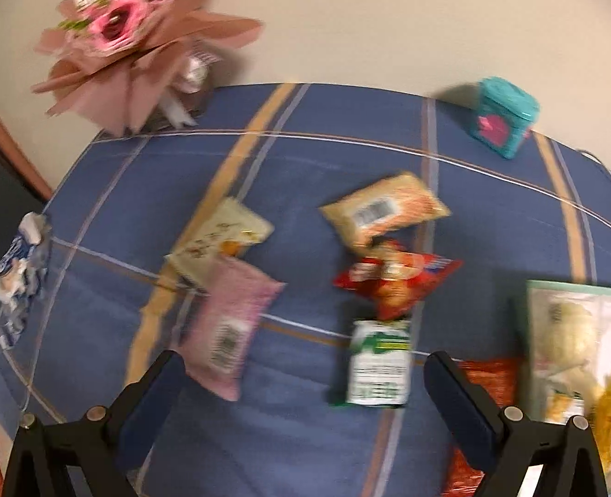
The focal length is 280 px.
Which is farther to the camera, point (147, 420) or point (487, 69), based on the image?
point (487, 69)

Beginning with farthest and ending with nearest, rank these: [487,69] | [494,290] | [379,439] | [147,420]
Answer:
[487,69] > [494,290] > [379,439] > [147,420]

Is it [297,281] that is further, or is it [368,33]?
[368,33]

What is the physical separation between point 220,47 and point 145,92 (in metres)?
0.198

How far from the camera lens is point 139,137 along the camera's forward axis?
0.413m

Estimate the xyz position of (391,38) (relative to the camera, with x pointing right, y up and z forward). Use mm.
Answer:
(124, 310, 318)

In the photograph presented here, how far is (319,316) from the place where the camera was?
0.227 metres

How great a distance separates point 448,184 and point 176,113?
0.373 meters

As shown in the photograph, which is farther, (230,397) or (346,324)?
(346,324)

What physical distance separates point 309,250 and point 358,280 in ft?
0.190

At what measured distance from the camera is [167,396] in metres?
0.081

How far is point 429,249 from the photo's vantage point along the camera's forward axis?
0.246 m

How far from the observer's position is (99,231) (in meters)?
0.311

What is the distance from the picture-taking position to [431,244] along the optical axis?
249mm

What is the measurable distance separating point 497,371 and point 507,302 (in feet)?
0.228

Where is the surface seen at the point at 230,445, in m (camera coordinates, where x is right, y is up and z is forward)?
(-0.059, -0.153, 0.179)

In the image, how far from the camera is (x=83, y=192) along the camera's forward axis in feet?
1.201

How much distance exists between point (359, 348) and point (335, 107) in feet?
1.079

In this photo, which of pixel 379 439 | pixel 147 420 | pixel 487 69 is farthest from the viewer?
pixel 487 69

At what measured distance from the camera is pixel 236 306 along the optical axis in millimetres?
205

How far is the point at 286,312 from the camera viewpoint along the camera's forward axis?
23.2 cm

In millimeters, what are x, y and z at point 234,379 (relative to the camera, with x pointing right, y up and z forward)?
(-54, -99, 194)

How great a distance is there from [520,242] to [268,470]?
1.051ft
